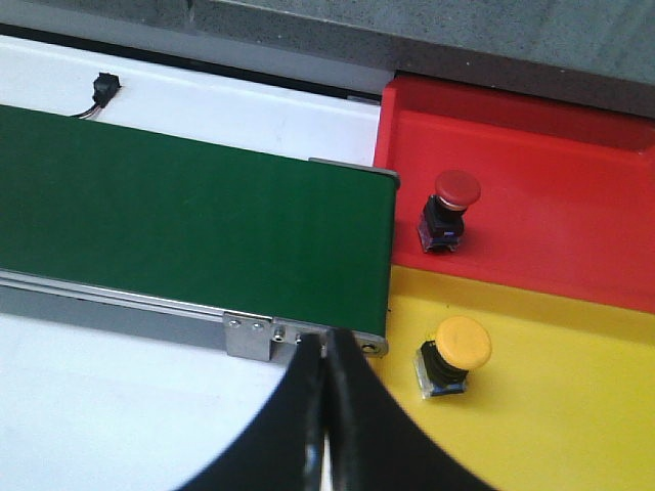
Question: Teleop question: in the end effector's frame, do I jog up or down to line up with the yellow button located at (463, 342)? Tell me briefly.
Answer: Move the gripper down.

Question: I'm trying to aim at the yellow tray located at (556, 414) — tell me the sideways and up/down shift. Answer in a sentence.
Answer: Pointing the fingers straight at the yellow tray located at (556, 414) calls for a shift of 17.2cm right and 19.4cm down.

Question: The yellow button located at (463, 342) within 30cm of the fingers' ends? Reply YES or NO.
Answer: YES

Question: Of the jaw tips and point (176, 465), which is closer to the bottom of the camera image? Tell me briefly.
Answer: Point (176, 465) is closer to the bottom edge than the jaw tips.

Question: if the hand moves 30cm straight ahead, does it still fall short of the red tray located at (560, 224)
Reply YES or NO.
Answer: YES

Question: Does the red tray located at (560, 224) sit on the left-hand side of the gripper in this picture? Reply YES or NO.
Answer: NO

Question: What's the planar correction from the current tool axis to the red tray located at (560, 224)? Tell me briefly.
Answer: Move the gripper 22.7cm right and 9.6cm down.

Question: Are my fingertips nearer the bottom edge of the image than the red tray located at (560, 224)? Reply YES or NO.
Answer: YES.

